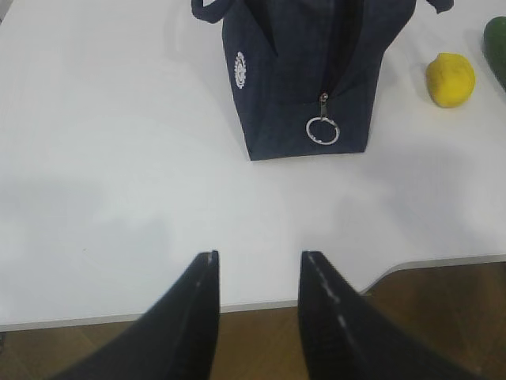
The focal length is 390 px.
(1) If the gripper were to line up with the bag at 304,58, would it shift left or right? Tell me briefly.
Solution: The bag at 304,58 lies to the gripper's right.
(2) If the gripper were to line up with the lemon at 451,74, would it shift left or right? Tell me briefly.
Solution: The lemon at 451,74 lies to the gripper's right.
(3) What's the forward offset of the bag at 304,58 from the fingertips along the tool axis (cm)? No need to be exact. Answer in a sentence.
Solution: Along where the gripper points, the separation between its tips and the bag at 304,58 is 22 centimeters.
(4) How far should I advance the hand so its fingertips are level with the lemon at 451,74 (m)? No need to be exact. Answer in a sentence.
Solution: The axial distance from the jaws to the lemon at 451,74 is 0.35 meters.
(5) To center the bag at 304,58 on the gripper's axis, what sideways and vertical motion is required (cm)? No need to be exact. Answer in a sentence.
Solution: It's 4 centimeters right and 5 centimeters up in the gripper's frame.
